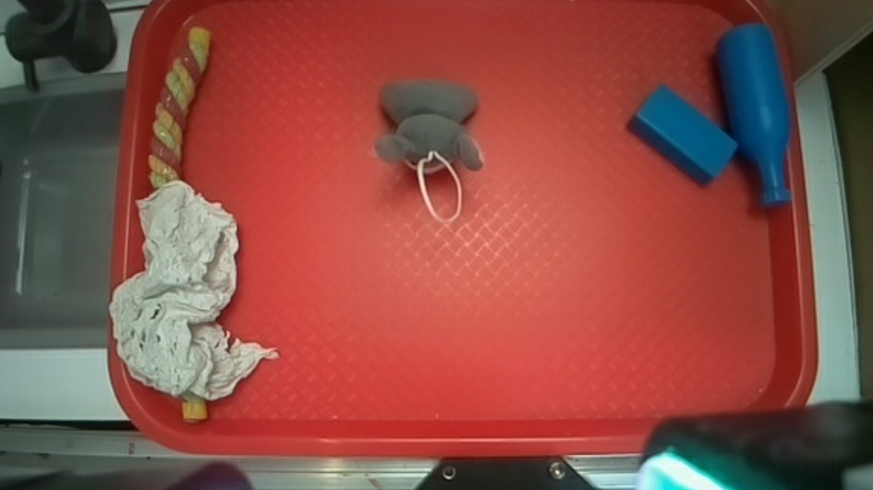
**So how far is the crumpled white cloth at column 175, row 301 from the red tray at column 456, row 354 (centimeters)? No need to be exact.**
17 centimeters.

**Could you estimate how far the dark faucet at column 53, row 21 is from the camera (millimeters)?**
288 millimeters.

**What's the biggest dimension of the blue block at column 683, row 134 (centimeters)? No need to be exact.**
6 centimeters.

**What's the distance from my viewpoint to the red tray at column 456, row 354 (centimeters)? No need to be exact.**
31 centimeters.

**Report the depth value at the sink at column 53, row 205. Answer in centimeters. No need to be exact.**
32 centimeters.

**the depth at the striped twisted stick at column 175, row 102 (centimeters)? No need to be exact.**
31 centimeters.

